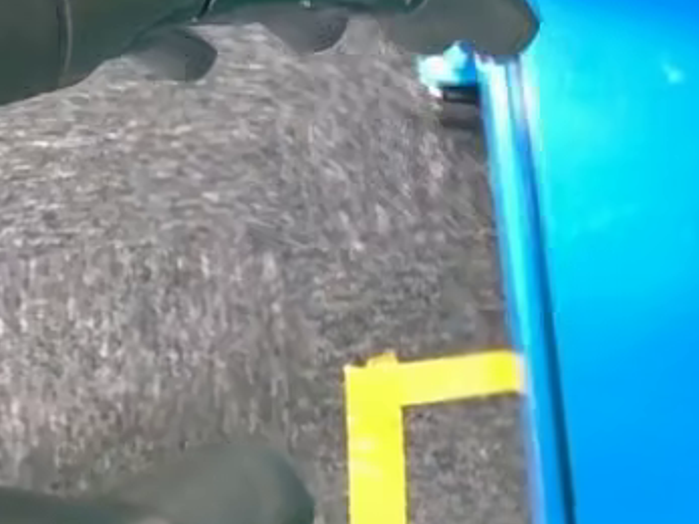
is the camera less than 1000 mm away from the spot at pixel (x=107, y=353)
True or false? -> True
Measure the straight-line distance from the spot at pixel (x=440, y=454) to the spot at pixel (x=61, y=396). Measure in millimeters. A rough figure will do. Leave out the unit. -> 357
The spot at pixel (x=440, y=454) — depth, in millimeters? A rough figure will do. Leave out the unit. -> 806
Work out how far the spot at pixel (x=61, y=396) is from the camera's viewpoint. Measure in millimeters. A rough figure will do. Leave out the unit. -> 815
Under 2000 mm from the camera, the spot at pixel (x=198, y=319)? True or false? -> True
how far the spot at pixel (x=307, y=396) from the spot at pixel (x=198, y=319)
Measure in millimeters. A rough figure will do. Leave out the unit. -> 125
